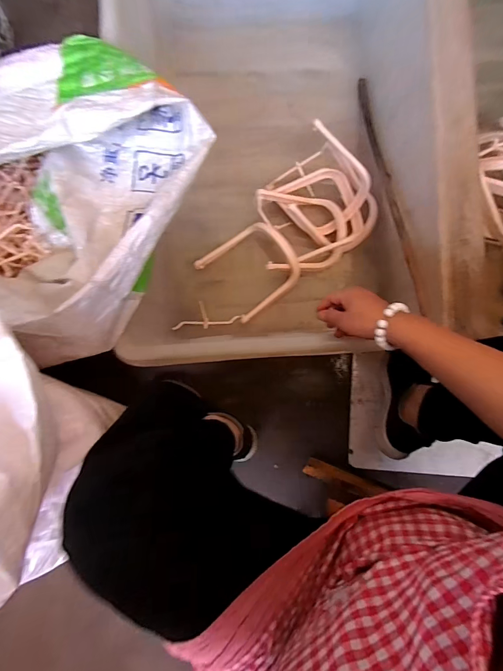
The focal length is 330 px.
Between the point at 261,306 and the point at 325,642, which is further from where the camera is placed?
the point at 261,306

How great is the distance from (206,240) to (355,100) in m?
0.51

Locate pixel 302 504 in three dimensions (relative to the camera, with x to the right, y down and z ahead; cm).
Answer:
(11.1, 36.4, 70.5)

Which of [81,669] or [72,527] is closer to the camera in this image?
[72,527]

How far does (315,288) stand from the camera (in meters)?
0.76

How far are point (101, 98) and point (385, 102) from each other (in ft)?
1.92

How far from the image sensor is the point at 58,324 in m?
0.41

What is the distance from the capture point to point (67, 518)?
28.8cm

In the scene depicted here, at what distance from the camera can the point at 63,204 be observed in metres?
0.49

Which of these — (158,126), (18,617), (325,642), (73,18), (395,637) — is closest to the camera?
(395,637)

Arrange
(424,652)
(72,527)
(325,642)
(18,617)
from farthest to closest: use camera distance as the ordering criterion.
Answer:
(18,617) > (72,527) > (325,642) > (424,652)

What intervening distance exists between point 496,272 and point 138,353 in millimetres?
731

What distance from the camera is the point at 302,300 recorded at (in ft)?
2.50

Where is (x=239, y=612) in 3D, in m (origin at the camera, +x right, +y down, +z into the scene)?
(-0.011, 0.250, 0.296)

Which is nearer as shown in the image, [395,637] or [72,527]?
[395,637]

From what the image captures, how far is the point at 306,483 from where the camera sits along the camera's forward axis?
0.72 m

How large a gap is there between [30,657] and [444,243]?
3.830 feet

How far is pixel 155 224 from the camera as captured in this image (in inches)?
17.31

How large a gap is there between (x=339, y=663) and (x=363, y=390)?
1.847ft

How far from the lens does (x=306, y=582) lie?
33.0 centimetres

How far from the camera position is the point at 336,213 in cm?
71.8

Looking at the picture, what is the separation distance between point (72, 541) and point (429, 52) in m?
0.83

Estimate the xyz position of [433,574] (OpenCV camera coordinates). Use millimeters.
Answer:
(123, 162, 221)
